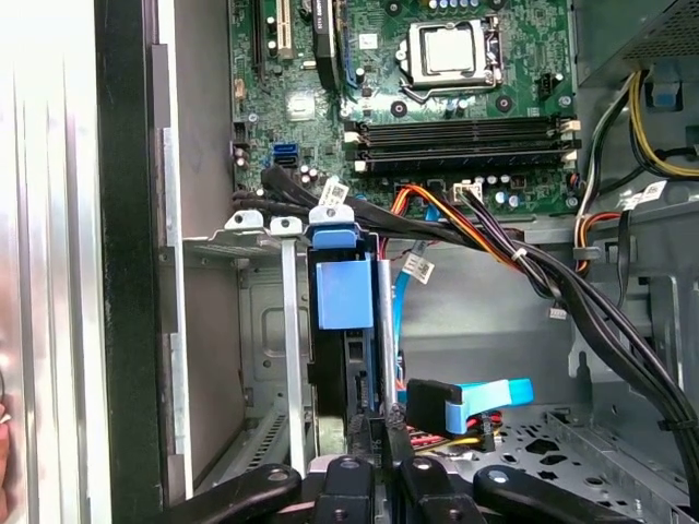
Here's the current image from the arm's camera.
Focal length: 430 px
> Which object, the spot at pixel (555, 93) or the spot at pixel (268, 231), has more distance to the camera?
spot at pixel (555, 93)
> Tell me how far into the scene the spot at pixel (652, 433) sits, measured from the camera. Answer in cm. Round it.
24
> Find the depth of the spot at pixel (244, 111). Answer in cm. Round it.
31
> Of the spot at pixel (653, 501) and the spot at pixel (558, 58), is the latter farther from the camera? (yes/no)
Yes
